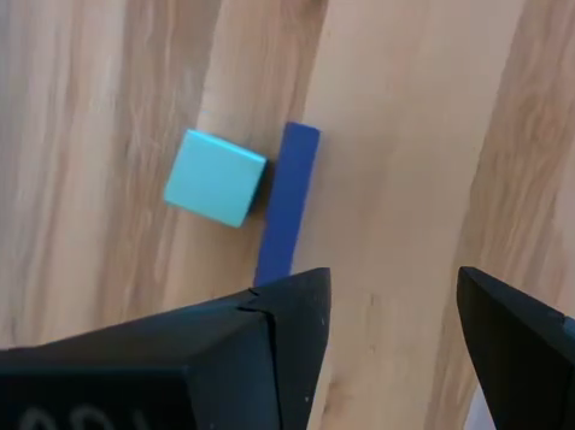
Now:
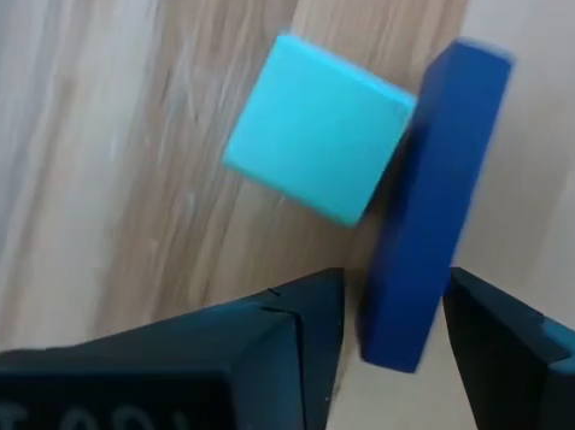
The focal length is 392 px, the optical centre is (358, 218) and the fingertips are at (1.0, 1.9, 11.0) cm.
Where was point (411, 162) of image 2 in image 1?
[269, 190]
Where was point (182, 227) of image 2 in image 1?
[146, 232]
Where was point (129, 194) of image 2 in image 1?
[110, 216]
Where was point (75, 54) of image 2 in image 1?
[67, 137]
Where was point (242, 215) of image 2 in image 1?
[183, 221]
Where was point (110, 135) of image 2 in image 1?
[94, 184]
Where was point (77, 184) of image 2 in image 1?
[76, 215]
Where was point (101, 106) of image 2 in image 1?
[87, 166]
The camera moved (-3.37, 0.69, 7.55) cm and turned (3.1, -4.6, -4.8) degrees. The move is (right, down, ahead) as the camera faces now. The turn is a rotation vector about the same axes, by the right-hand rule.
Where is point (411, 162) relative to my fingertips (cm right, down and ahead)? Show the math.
Same point in image 1: (269, 190)
Lens distortion: small
With the camera's turn undone = (269, 190) rotated by (-3.1, 4.6, 4.8) degrees = (303, 206)
Parallax in x = 303 - 411 = -108 px
Pixels from centre = 303 - 358 = -55 px
Depth = (focal length × move right - pixels from centre × move ahead) / parallax = (392 × (-3.37) - (-55) × 7.55) / (-108) = (-1321.04 - (-415.25)) / (-108) = -905.79 / (-108) = 8.4 cm
Right of the camera = (x - centre x) × depth / focal length = (411 - 358) × 8.4 / 392 = 1.1 cm
Down from the camera = (y - centre y) × depth / focal length = (162 - 218) × 8.4 / 392 = -1.2 cm
From the fingertips = (right, down, depth) - fingertips = (1.1, -1.2, 8.4) - (1.0, 1.9, 11.0) = (0.1, -3.1, -2.6) cm
Between the fingers? no
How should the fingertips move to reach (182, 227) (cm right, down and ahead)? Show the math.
Same point in image 1: (146, 232)
Lens distortion: small, but the parallax is too slight for a reliable depth
Estimated depth ≈ 10.9 cm
Right of the camera = (x - centre x) × depth / focal length = (182 - 358) × 10.9 / 392 = -4.9 cm
Down from the camera = (y - centre y) × depth / focal length = (227 - 218) × 10.9 / 392 = 0.3 cm
From the fingertips = (right, down, depth) - fingertips = (-4.9, 0.3, 10.9) - (1.0, 1.9, 11.0) = (-5.9, -1.6, -0.1) cm
Between the fingers? no
